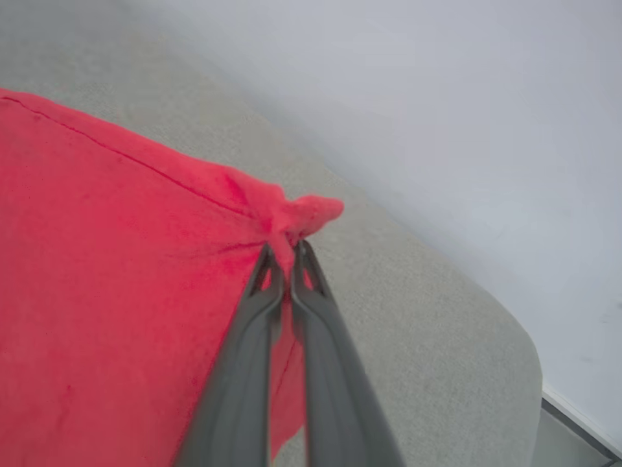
Where along the depth axis is point x=449, y=211, counting from the camera (inches)? Roughly is fine.
roughly 21 inches
Check whether the distance from the camera to point x=598, y=194 exceeds 30 inches. Yes or no?
no
does the camera sit more than 10 inches from point x=382, y=335
Yes or no?
yes
Depth to point x=528, y=91, please. Measure in inches. Roughly is fine.
roughly 14 inches
Which of the two, point x=122, y=83 or point x=496, y=159, is further from the camera?
point x=496, y=159
In three-dimensional space, how far apart are point x=598, y=194 and point x=514, y=46 (inches)? Roughly is fine.
roughly 9 inches
How far away from the viewer does point x=514, y=46 sit (inches)? Roughly is fine.
roughly 13 inches
Straight-line distance, point x=122, y=83 to point x=528, y=91 (inches)? Roughly is fine.
roughly 18 inches
